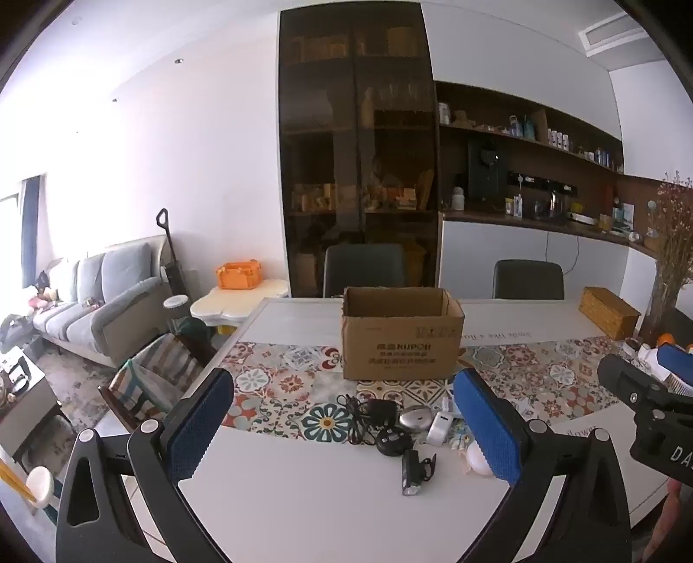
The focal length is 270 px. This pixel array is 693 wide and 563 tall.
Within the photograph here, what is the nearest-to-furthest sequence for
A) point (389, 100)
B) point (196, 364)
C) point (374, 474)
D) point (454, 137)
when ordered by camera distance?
point (374, 474) < point (196, 364) < point (389, 100) < point (454, 137)

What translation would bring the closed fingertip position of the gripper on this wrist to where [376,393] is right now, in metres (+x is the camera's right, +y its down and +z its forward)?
(0.064, 0.161, 0.369)

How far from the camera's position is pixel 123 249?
5.847 ft

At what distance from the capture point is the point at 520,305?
813mm

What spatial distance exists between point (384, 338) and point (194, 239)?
6.448ft

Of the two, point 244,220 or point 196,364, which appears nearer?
point 196,364

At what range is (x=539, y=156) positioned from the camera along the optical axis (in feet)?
4.234

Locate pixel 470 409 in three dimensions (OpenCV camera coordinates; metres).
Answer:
(0.051, 0.046, 0.091)

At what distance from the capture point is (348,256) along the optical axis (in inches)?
47.44

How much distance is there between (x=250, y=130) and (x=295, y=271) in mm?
1090

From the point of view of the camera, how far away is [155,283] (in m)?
1.720

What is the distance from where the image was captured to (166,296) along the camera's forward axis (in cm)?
184.4

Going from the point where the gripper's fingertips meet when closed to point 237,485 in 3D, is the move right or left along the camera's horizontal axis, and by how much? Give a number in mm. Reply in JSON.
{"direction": "left", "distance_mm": 160}

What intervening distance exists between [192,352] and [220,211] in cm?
147.6

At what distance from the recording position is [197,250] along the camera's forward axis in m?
1.907

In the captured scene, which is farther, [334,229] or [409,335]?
[334,229]

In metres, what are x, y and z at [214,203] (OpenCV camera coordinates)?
(-0.973, -0.684, 1.757)

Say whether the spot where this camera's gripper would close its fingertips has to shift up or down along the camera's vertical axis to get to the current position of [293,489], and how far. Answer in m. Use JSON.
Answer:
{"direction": "down", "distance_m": 0.248}

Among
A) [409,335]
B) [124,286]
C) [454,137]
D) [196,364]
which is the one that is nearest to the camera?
[409,335]

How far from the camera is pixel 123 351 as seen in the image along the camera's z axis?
1425 millimetres

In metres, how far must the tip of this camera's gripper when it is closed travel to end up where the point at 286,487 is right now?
0.317

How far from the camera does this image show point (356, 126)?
3.890ft

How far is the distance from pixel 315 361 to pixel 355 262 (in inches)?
26.82

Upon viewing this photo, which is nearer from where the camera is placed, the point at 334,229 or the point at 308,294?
the point at 334,229

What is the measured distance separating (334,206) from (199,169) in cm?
119.0

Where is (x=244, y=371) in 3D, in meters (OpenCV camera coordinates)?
(-0.228, 0.177, 0.569)

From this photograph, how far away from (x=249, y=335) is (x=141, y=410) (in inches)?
14.83
